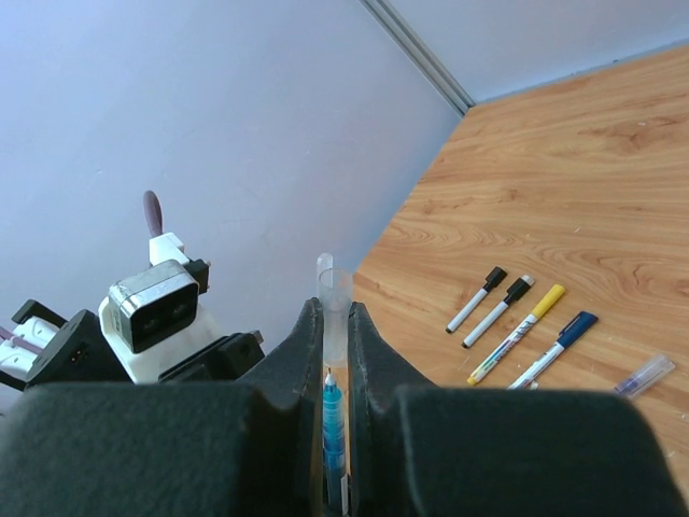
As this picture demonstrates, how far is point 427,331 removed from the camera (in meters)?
0.568

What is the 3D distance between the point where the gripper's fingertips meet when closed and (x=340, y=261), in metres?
0.743

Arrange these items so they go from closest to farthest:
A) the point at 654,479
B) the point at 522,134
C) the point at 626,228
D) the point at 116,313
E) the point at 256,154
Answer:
the point at 654,479 → the point at 116,313 → the point at 626,228 → the point at 522,134 → the point at 256,154

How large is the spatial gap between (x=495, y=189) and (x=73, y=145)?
2.266ft

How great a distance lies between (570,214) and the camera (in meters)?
0.500

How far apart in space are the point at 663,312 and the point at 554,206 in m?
0.208

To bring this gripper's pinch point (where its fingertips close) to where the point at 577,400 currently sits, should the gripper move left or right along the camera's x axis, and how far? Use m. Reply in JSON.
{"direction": "right", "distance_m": 0.025}

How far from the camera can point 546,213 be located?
532 millimetres

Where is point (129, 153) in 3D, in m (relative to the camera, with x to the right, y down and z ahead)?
(-0.367, -0.177, 0.720)

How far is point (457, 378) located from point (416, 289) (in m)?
0.193

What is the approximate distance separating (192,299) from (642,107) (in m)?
0.579

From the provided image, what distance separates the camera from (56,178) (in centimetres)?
68.5

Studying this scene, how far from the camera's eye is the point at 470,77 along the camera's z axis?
2.870 ft

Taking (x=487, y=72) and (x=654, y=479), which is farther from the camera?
(x=487, y=72)

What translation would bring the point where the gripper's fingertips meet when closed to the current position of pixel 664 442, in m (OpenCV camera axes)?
(0.239, 0.115, 0.150)

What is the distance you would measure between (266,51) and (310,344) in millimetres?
805

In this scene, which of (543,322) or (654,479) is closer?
(654,479)

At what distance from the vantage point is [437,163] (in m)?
0.863

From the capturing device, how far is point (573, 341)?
39.6cm

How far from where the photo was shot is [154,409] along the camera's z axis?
0.107ft

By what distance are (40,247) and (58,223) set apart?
0.159ft

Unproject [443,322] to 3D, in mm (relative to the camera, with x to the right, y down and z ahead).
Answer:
(135, 89, 556)

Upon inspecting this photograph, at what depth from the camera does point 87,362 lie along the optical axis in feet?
0.882

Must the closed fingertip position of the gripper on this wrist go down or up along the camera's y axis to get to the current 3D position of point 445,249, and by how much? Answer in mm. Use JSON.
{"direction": "up", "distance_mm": 30}

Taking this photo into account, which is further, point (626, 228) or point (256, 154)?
point (256, 154)

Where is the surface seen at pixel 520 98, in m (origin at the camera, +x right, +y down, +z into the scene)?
(0.330, -0.290, 0.767)

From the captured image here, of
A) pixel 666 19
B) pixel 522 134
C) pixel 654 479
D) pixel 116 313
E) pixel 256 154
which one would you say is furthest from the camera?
pixel 256 154
